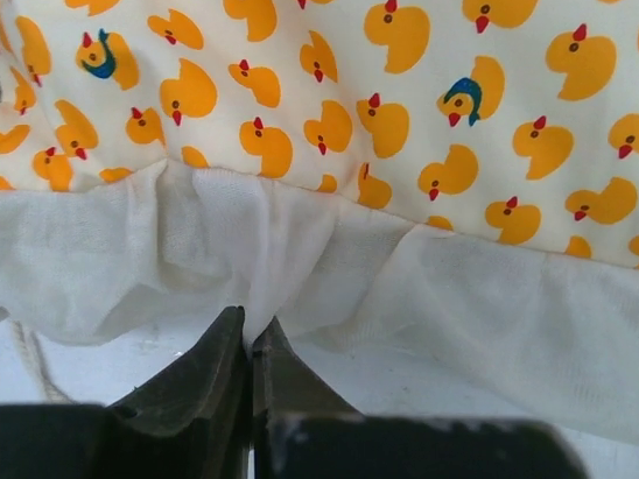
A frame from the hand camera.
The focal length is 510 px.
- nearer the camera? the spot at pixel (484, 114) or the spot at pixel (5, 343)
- the spot at pixel (484, 114)
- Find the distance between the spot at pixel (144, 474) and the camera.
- around 4.4cm
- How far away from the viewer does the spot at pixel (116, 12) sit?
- around 13.0cm
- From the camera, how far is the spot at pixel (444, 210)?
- around 15.1cm
